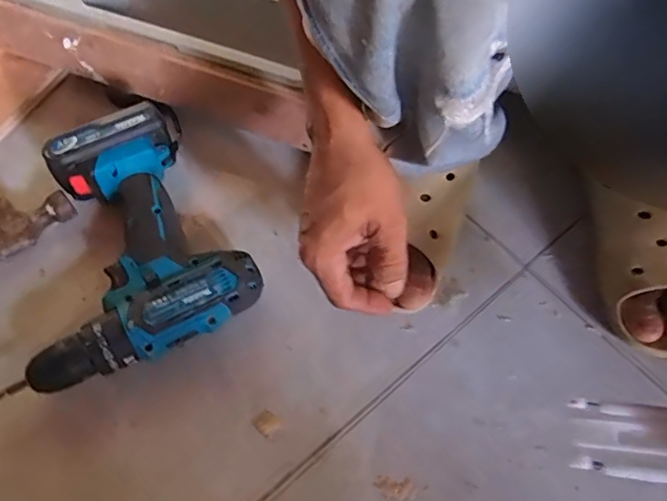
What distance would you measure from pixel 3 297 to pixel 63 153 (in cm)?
14.1

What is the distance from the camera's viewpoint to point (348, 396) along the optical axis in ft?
1.455

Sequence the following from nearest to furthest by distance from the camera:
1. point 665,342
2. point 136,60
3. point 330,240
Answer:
point 330,240, point 665,342, point 136,60

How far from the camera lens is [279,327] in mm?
464

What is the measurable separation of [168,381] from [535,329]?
320mm

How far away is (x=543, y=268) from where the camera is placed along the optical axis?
501 millimetres

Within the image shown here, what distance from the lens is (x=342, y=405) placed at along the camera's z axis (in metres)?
0.440

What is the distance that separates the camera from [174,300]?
418 millimetres

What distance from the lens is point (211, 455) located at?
16.28 inches

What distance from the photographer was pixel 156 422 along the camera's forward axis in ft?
1.380

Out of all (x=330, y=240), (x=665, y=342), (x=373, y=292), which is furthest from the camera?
(x=665, y=342)

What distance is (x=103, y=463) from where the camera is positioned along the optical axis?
40.3 cm

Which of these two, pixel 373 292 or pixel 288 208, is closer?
pixel 373 292

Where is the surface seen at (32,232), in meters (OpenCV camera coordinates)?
(-0.276, -0.016, 0.473)

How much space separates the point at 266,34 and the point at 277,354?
1.062 feet

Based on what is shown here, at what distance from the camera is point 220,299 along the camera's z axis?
428 millimetres

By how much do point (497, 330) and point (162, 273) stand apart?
289 mm

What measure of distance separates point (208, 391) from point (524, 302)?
0.937 feet

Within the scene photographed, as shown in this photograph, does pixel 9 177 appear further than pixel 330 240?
Yes

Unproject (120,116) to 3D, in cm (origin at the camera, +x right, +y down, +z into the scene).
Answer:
(-19.0, -11.9, 46.6)

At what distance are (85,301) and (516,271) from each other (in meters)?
0.390

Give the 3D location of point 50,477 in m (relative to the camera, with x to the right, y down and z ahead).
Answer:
(-0.216, 0.174, 0.393)

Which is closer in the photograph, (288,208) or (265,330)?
(265,330)
